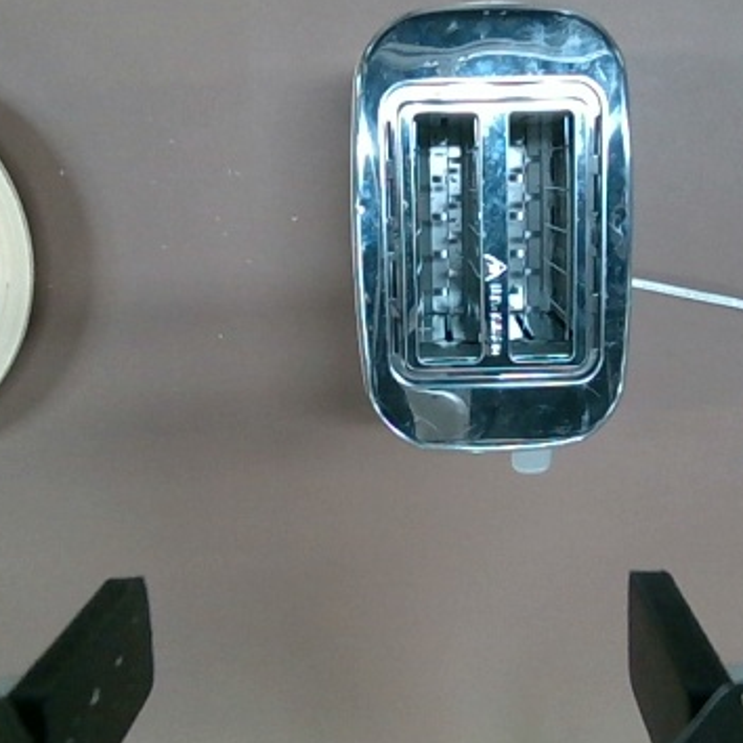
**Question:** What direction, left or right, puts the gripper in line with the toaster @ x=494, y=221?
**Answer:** right

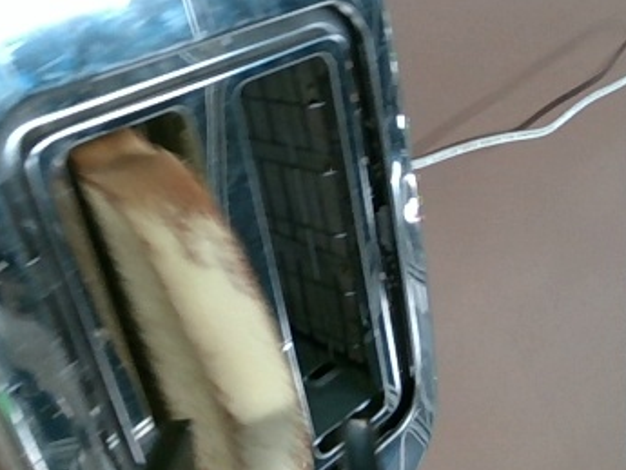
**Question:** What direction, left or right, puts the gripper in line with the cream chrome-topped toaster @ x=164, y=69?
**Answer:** left

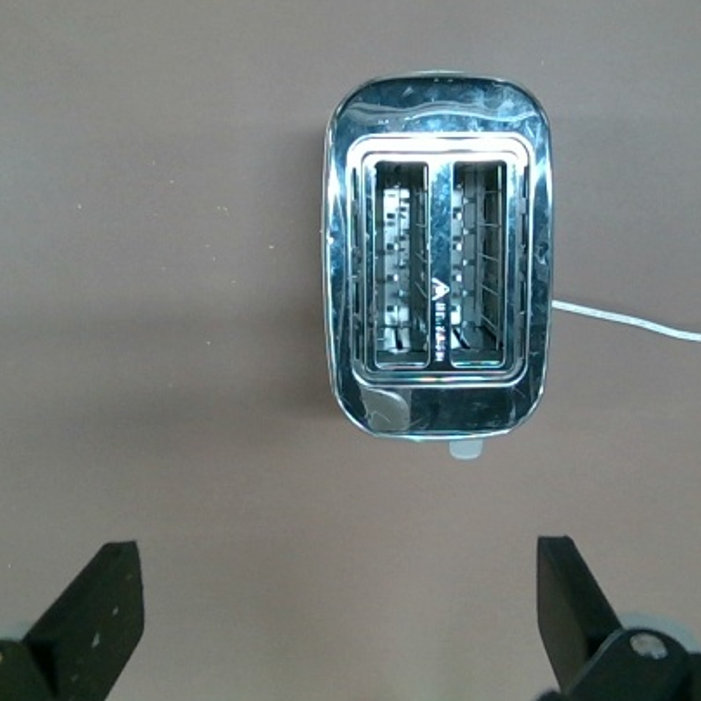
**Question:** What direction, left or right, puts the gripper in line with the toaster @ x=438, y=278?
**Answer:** right

